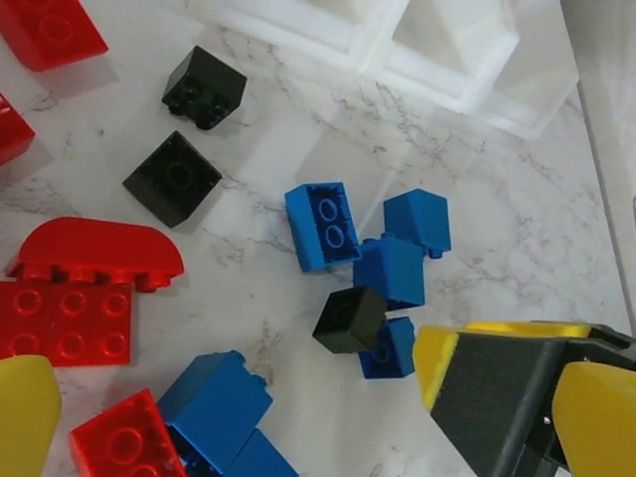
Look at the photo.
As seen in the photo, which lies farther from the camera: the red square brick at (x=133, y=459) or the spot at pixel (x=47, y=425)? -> red square brick at (x=133, y=459)
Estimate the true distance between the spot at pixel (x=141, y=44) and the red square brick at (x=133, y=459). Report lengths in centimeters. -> 20.3
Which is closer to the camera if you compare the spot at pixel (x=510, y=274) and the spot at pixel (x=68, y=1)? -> spot at pixel (x=68, y=1)
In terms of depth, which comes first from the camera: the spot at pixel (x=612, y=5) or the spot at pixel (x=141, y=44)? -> spot at pixel (x=141, y=44)
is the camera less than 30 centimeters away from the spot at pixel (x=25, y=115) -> Yep
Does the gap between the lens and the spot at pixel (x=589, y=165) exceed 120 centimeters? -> Nope
